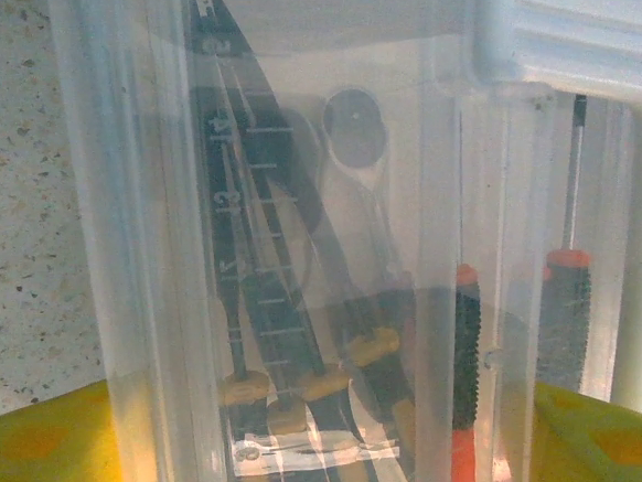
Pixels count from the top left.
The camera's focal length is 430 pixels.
Prompt: How far apart, point to point, are the spot at pixel 45,332 and the spot at pixel 9,22 in centimeters? Roughly is fine.
Response: 11

Prompt: How far off is the spot at pixel 11,406 from whoever took this picture in centimeters? Roughly is fine.
Response: 16

Prompt: Camera distance of the spot at pixel 43,36 in centimeters? Roughly is fine.
Response: 14

Prompt: What's the depth of the spot at pixel 45,332 in this frame in centimeters? Roughly is fine.
Response: 16

Prompt: How far off is the spot at pixel 558,475 from whoever took this picture in centimeters? Roughly is fine.
Response: 7

